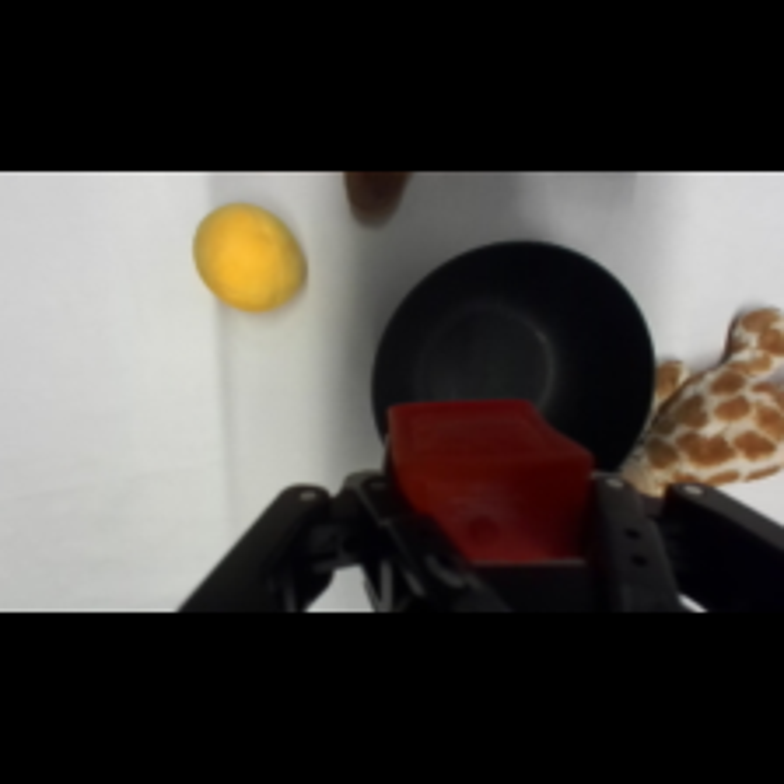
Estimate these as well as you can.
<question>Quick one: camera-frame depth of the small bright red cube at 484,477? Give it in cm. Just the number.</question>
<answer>11.1</answer>
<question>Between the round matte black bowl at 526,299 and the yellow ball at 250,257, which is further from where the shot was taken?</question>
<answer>round matte black bowl</answer>
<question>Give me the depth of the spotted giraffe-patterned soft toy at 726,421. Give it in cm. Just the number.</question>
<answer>28.2</answer>
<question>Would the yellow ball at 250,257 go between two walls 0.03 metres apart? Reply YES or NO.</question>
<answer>NO</answer>
